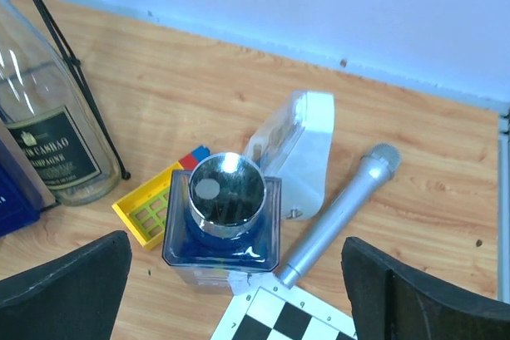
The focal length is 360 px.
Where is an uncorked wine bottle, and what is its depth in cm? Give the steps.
Pixel: (27, 82)
Opposite edges: (0, 115), (69, 73)
Size in the image = sqrt((69 - 0)^2 + (115 - 73)^2) = 81 px
Actual size ≈ 7.8 cm
Distance from the camera = focal length * actual size / size in the image = 360 * 7.8 / 81 = 34.7 cm
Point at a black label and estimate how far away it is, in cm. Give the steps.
Pixel: (47, 136)
Opposite edges: (36, 117), (74, 186)
Size in the image = sqrt((74 - 36)^2 + (186 - 117)^2) = 79 px
Actual size ≈ 7.8 cm
Distance from the camera = focal length * actual size / size in the image = 360 * 7.8 / 79 = 35.5 cm
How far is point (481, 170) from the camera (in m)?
0.522
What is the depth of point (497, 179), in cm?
51.9
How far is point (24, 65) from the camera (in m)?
0.337
